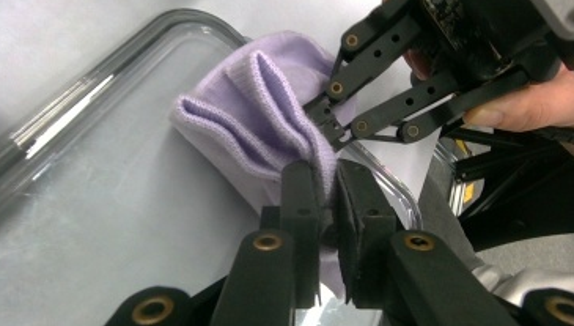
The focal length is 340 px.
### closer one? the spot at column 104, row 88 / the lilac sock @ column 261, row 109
The lilac sock @ column 261, row 109

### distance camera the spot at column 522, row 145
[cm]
128.1cm

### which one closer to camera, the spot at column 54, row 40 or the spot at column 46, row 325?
The spot at column 46, row 325

